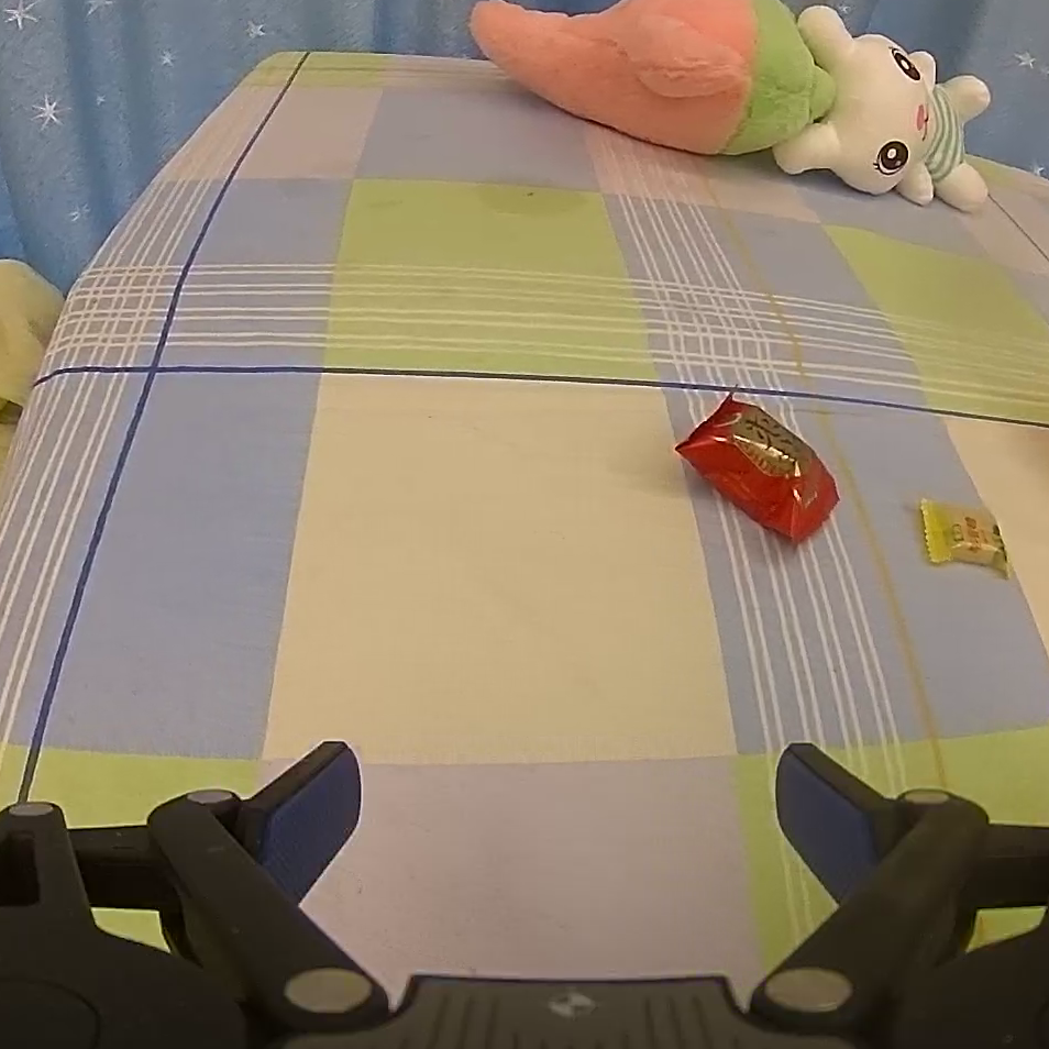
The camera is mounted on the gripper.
[request] If a robot misplaced the yellow snack at pixel (960, 532) onto the red snack at pixel (740, 448)'s location, which direction in the image fixes it, right or left?
[reply] Right
[request] An arrow in the image starts at the red snack at pixel (740, 448) and ends at the yellow snack at pixel (960, 532). Ignoring vertical movement, which way does it point, left or right?
[reply] Right
